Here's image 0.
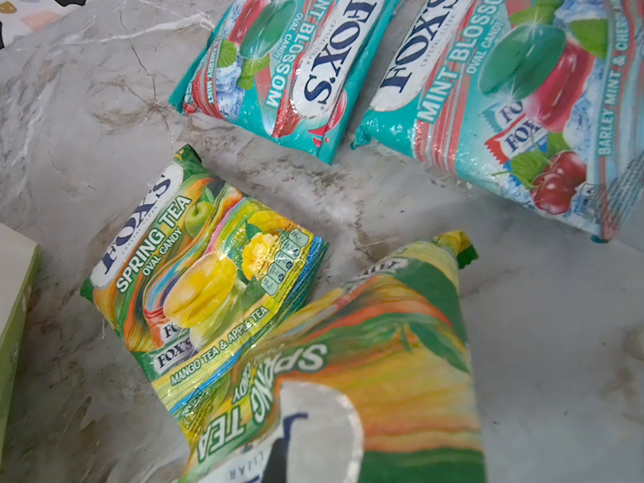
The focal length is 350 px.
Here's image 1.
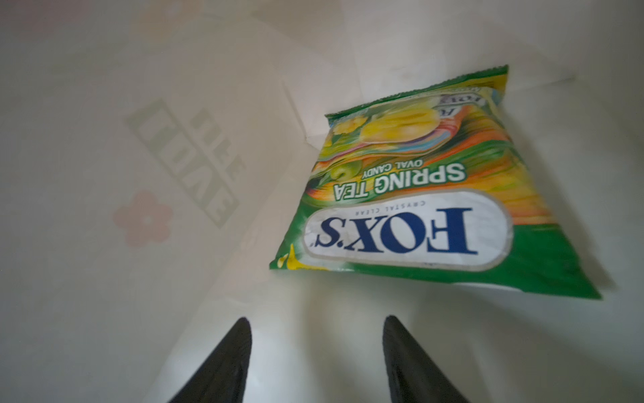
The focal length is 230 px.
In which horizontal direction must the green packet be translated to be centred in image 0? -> Right.
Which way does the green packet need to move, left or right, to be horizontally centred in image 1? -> Left.
